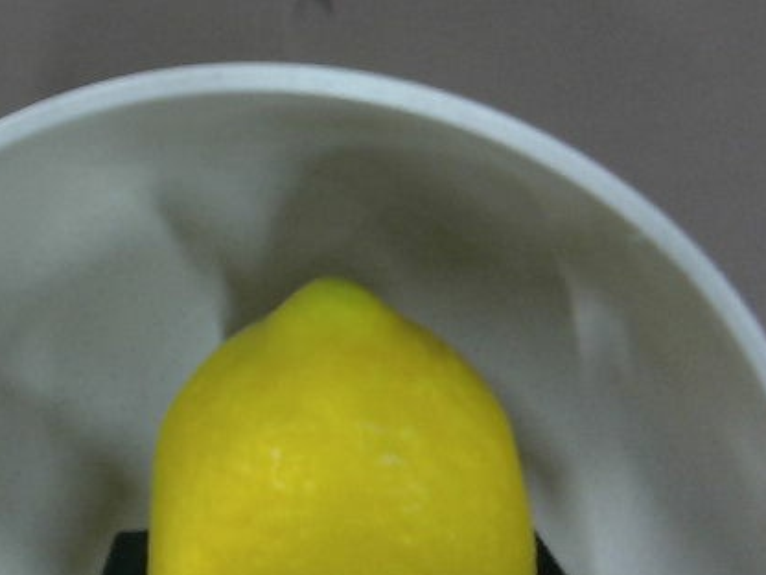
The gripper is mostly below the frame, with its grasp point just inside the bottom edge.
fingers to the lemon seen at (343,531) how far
2.0 inches
